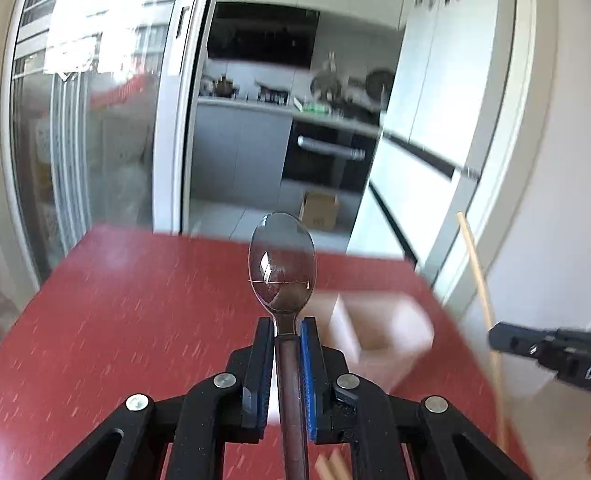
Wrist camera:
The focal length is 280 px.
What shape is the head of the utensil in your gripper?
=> It is a rounded oval.
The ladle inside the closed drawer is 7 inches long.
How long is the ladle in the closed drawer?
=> The ladle is 7 inches long.
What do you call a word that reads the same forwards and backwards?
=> It is called a palindrome.
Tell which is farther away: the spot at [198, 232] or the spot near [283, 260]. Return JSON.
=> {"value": "spot at [198, 232]"}
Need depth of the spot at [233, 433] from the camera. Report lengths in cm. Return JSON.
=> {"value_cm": 6.3}
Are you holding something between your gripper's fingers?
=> Yes, a spoon.
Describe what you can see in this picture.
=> Your black gripper holds a spoon upright above a red table with a white container on it, another gripper holds a thin wooden utensil at the right, and a kitchen is visible through a doorway behind.
